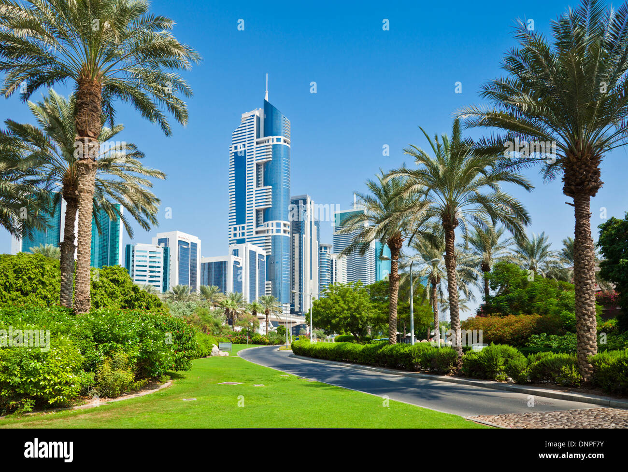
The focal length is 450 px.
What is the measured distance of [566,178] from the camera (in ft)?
50.4

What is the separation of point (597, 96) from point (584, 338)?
25.9 ft

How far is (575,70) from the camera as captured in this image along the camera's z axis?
566 inches

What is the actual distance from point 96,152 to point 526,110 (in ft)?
50.6

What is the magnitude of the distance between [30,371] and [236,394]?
5.58 meters

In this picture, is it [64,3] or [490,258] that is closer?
[64,3]

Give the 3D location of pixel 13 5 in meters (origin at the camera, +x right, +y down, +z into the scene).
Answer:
(-9.65, -7.42, 14.38)

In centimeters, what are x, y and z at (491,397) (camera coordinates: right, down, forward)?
(547, 501, 1384)

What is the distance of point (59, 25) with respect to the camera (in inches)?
611

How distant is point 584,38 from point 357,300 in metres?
30.6

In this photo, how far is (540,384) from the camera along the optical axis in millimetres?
15945

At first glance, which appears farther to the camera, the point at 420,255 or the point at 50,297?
the point at 420,255

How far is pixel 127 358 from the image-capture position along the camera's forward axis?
12773 mm

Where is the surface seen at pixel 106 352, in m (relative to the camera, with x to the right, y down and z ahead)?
(-5.88, 3.30, 12.66)

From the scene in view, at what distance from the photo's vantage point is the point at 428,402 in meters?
12.8

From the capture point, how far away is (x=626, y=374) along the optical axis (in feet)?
40.8

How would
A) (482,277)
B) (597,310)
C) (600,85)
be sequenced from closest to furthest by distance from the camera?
(600,85), (597,310), (482,277)

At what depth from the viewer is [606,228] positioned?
24.1 meters

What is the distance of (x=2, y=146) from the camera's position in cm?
1861

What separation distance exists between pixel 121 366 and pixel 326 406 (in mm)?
5891

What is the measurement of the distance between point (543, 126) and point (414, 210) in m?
7.39

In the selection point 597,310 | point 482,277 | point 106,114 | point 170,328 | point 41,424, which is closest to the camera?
point 41,424

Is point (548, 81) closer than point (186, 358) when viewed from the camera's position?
Yes
